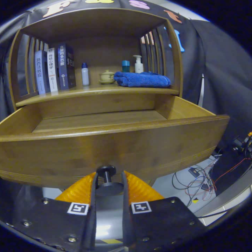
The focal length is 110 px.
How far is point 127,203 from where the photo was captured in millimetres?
66

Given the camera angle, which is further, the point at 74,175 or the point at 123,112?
the point at 123,112

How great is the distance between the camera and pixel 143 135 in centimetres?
12.6

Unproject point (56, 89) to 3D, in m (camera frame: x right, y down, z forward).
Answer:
(-0.290, -0.187, 0.405)

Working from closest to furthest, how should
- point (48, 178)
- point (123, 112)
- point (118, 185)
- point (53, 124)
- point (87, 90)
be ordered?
point (118, 185), point (48, 178), point (87, 90), point (53, 124), point (123, 112)

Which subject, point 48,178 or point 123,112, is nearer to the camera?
point 48,178

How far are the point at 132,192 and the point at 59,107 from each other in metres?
0.43

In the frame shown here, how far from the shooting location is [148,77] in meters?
0.35

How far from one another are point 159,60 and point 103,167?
51.2cm

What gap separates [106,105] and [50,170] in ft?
1.14

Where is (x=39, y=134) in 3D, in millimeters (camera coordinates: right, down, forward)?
(-97, 11, 102)

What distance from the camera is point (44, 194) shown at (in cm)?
42.9

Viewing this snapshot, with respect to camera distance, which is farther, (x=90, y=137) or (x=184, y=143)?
(x=184, y=143)

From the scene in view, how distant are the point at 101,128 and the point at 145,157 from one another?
7.4 centimetres

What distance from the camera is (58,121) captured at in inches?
14.92

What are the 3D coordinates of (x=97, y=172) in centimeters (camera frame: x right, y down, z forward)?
(-3.6, 6.9, 13.5)

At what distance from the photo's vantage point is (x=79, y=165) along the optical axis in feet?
0.42

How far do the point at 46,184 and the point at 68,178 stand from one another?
0.184ft

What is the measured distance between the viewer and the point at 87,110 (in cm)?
42.3

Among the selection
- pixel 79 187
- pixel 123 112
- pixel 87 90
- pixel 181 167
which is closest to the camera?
pixel 79 187

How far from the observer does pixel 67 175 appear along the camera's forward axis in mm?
133

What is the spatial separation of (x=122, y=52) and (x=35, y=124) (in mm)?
618

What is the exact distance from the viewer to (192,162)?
0.635 ft
